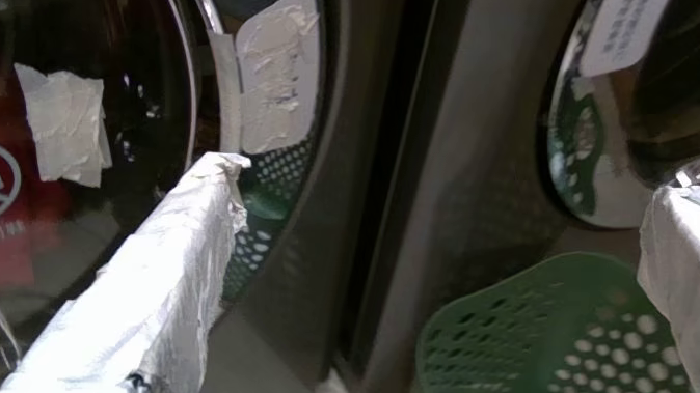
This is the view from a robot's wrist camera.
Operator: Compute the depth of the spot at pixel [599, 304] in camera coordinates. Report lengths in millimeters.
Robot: The distance from the camera to the spot at pixel [599, 304] is 699 mm.
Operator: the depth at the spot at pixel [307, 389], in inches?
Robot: Along the camera's viewing axis, the spot at pixel [307, 389] is 28.6 in out.
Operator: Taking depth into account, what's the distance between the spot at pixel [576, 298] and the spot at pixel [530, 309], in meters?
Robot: Taking depth into account, the spot at pixel [576, 298] and the spot at pixel [530, 309] are 0.055 m apart.
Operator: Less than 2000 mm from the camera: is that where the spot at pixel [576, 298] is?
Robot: yes
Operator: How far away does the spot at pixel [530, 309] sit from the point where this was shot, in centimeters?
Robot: The distance from the camera to the spot at pixel [530, 309] is 74.6 cm.
